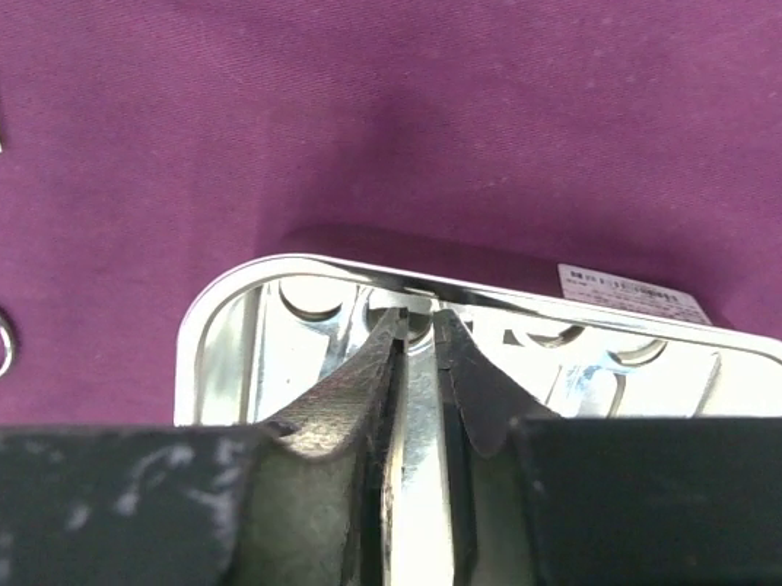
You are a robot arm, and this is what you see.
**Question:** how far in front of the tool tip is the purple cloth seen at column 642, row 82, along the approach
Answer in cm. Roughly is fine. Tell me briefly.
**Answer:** About 5 centimeters, forward only.

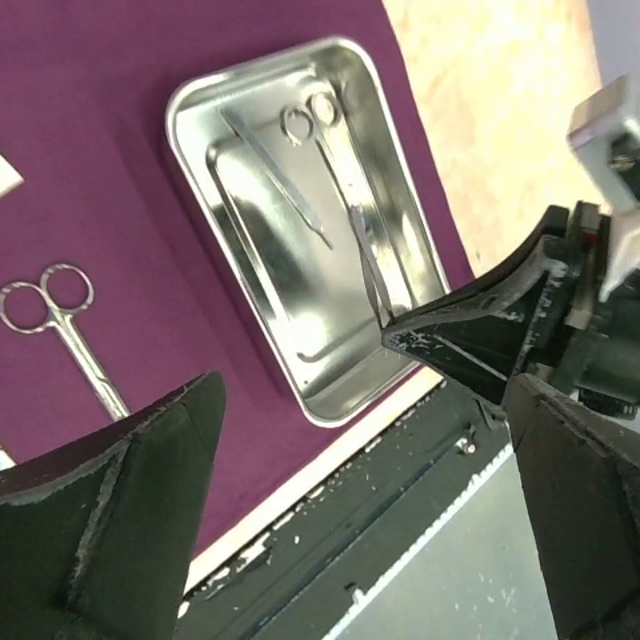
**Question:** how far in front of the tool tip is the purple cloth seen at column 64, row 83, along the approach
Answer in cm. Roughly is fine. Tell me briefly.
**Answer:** About 21 centimeters, forward only.

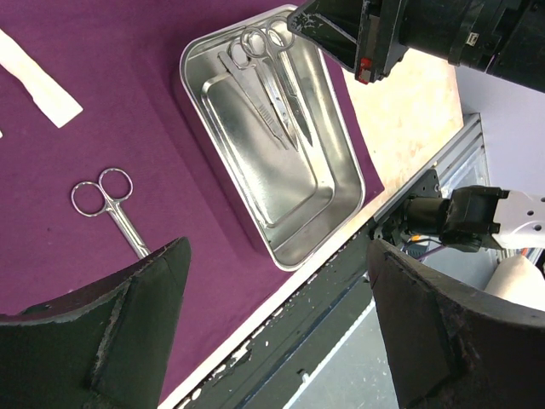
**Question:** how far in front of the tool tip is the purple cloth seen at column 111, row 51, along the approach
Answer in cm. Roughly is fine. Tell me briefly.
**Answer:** About 19 centimeters, forward only.

